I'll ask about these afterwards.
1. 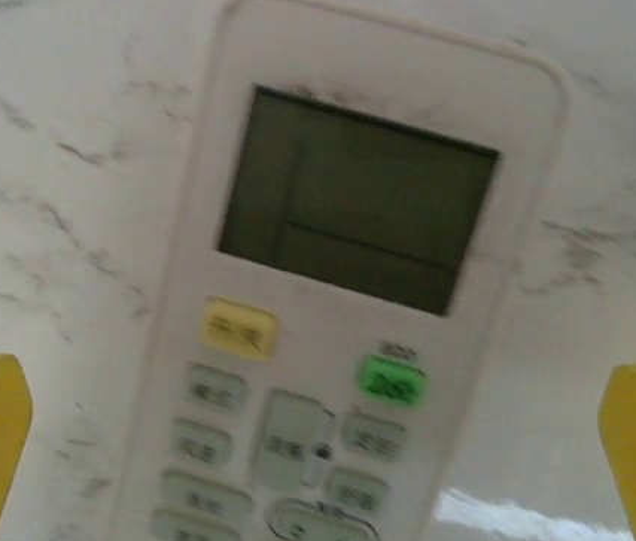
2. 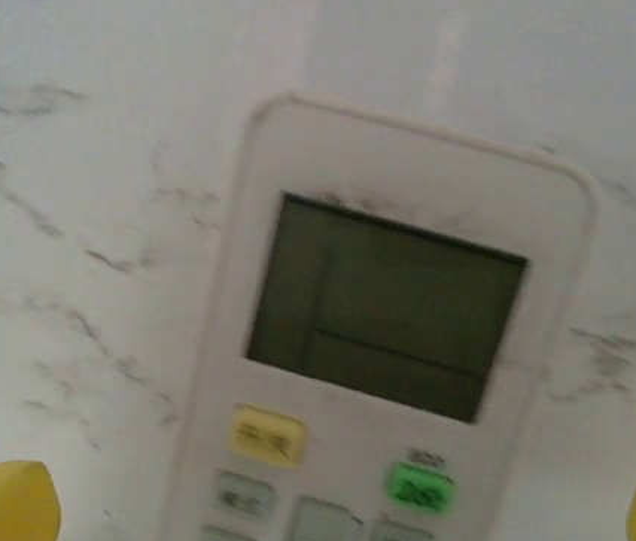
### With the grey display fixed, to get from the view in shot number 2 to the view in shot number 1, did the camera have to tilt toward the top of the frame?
no

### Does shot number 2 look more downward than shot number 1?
no

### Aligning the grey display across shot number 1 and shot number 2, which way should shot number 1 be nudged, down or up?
down

